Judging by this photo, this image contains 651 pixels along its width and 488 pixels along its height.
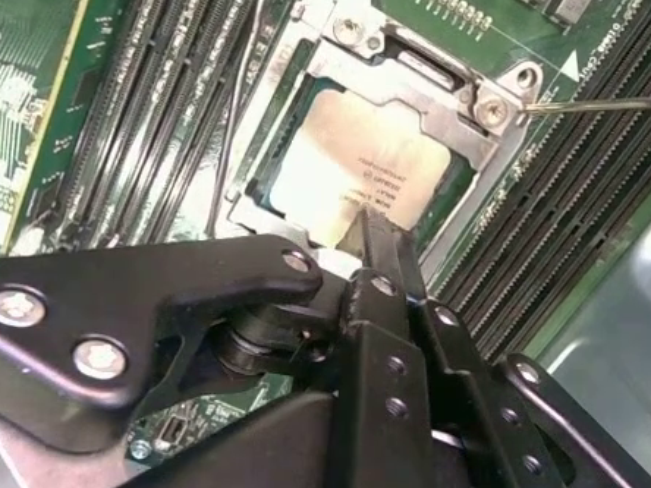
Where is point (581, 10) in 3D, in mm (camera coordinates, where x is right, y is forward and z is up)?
(68, 156, 62)

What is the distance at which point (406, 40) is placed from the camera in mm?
160

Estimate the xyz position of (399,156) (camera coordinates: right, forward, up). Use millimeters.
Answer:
(22, 170, 25)

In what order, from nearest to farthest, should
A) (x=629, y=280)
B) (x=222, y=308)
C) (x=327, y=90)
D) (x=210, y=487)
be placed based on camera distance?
(x=210, y=487) → (x=222, y=308) → (x=327, y=90) → (x=629, y=280)

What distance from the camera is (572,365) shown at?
19.4cm

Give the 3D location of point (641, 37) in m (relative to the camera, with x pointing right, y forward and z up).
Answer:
(0.088, 0.162, 0.057)

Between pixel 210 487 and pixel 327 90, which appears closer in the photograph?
pixel 210 487

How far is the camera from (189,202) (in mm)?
181

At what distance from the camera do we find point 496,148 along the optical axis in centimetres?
17.2

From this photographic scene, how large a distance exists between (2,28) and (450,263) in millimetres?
148

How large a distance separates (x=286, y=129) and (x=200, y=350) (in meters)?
0.082

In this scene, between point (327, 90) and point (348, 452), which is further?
point (327, 90)

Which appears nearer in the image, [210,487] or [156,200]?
[210,487]

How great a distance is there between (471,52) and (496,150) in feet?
0.095

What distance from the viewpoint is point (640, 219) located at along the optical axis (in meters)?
0.187

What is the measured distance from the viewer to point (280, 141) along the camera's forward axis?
0.170 meters

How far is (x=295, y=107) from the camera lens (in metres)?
0.166

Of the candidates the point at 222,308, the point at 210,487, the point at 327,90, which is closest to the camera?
the point at 210,487

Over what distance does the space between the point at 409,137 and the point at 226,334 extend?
0.288ft

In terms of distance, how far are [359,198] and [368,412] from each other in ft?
0.341

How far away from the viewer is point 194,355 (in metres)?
0.106

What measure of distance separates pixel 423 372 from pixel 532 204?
0.108 metres

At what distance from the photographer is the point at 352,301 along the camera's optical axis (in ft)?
0.372
